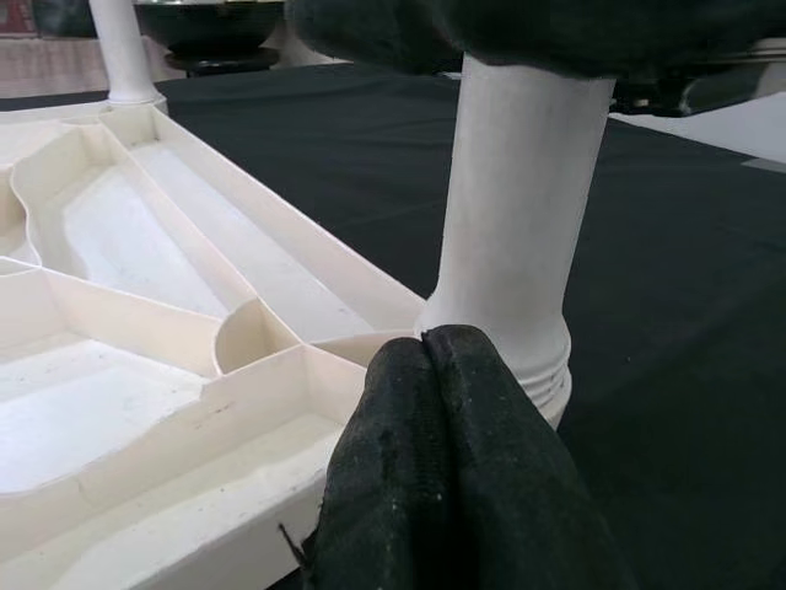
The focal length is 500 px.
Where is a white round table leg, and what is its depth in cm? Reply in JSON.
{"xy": [531, 123], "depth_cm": 10.5}
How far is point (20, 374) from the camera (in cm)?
18.1
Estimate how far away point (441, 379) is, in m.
0.08
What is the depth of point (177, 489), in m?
0.13
